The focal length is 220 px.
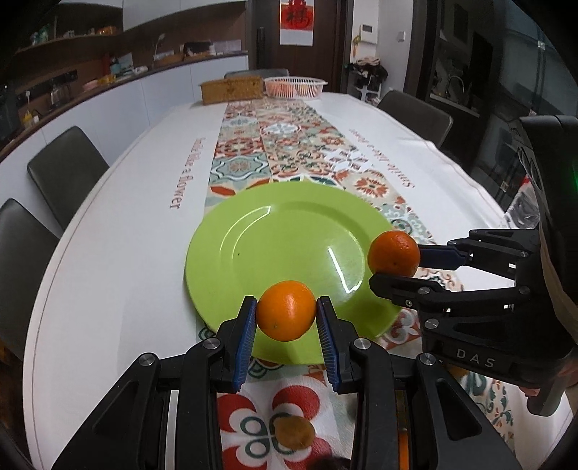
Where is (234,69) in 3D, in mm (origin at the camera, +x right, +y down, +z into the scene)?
(-403, -1375, 1305)

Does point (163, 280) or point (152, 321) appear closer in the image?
point (152, 321)

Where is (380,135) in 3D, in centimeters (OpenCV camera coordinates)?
(24.9, -29.2, 50.0)

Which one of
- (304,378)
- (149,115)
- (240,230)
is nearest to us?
(304,378)

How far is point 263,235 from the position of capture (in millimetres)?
240

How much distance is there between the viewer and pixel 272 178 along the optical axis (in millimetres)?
328

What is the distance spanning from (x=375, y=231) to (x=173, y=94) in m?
1.908

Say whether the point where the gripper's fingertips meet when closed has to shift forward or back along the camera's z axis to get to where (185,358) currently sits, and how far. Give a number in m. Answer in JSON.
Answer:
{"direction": "back", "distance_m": 0.065}

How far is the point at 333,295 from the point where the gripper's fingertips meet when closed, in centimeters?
7.7

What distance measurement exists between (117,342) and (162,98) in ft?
6.305

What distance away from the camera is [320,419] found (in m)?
0.127

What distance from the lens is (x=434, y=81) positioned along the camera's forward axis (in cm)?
133.0

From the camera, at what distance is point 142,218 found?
0.271 metres

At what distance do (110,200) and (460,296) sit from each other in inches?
18.76

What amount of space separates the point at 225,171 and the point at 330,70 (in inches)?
89.44

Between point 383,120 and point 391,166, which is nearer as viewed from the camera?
point 391,166

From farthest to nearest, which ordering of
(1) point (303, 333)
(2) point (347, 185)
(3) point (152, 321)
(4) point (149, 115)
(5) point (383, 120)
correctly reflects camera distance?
(4) point (149, 115) > (5) point (383, 120) > (2) point (347, 185) > (3) point (152, 321) > (1) point (303, 333)

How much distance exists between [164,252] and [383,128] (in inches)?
25.22

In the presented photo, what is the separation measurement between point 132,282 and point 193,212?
0.123 metres

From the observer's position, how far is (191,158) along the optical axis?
0.386 metres

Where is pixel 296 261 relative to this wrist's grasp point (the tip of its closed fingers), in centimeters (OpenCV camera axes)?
(1.0, -1.9, 8.8)

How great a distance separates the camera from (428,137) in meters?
0.523

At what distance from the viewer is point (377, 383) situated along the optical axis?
2.12 inches

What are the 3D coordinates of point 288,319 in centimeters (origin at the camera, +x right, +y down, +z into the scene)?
(0.1, 3.6, 10.4)

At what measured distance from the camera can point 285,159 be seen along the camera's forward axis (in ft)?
1.215

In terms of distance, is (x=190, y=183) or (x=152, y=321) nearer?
(x=152, y=321)

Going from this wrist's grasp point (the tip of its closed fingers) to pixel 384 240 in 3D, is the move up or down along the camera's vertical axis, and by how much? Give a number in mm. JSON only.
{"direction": "up", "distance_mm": 38}
